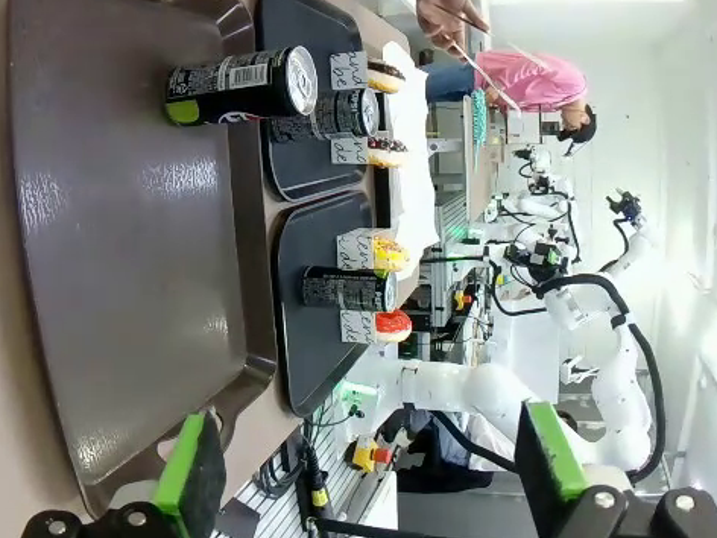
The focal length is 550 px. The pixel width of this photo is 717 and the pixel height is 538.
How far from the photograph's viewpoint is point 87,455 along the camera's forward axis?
34.5 cm

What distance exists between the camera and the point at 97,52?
34.0 centimetres

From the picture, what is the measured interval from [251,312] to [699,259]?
4.117m

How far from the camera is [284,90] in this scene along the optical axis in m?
0.369

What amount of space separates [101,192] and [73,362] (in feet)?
0.394

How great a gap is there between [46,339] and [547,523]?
317mm

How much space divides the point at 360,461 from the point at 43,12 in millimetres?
1265

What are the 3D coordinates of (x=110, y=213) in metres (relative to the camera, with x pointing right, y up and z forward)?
(-0.178, 0.039, 0.368)

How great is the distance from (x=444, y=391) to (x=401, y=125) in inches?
24.83

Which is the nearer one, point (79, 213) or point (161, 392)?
point (79, 213)

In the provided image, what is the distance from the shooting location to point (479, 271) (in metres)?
3.037

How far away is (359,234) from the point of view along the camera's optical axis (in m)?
0.798

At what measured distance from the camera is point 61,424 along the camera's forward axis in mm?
314

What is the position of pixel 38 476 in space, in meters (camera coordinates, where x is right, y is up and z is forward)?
(-0.207, -0.138, 0.300)

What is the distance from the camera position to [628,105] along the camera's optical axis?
4.223m

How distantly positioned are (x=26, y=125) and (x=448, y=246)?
276.1cm

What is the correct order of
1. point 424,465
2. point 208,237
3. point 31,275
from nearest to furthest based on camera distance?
point 31,275 < point 208,237 < point 424,465

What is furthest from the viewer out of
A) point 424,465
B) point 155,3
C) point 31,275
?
point 424,465

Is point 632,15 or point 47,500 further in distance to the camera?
point 632,15

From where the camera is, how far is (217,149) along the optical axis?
0.497 metres

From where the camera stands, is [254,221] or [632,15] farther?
[632,15]

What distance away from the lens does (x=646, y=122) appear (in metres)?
4.188

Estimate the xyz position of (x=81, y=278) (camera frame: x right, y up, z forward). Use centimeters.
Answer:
(-18.8, -0.8, 34.2)
